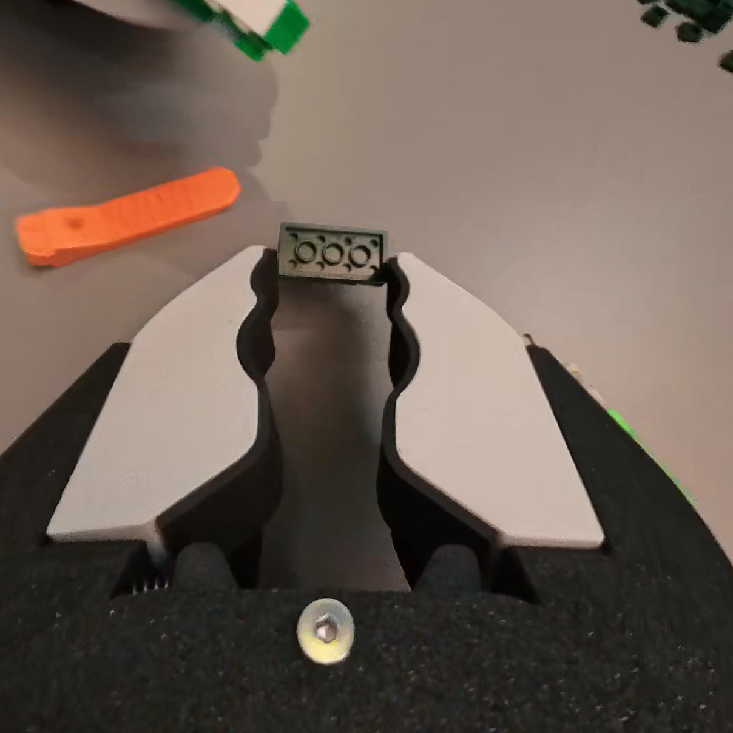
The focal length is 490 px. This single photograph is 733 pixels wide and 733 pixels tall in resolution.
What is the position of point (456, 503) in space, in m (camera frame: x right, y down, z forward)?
(0.012, 0.017, 0.070)

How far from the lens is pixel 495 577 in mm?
71

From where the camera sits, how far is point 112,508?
6.6 centimetres

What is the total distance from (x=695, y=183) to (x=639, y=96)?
42 mm

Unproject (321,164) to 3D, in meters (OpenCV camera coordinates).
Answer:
(-0.017, -0.077, 0.173)

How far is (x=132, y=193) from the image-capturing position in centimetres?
15.7

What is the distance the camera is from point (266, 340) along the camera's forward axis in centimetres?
10.7

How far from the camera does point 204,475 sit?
0.231 feet

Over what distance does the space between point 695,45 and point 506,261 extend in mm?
137

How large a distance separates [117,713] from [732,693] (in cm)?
5.9

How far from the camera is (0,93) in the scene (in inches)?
6.46

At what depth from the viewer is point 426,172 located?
17.7cm

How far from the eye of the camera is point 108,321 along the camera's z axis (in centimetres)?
15.5

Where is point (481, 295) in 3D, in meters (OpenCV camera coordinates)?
(0.039, -0.027, 0.170)

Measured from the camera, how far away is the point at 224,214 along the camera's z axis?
0.17 m

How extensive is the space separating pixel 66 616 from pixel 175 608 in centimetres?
1.3

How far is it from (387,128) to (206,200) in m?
0.07
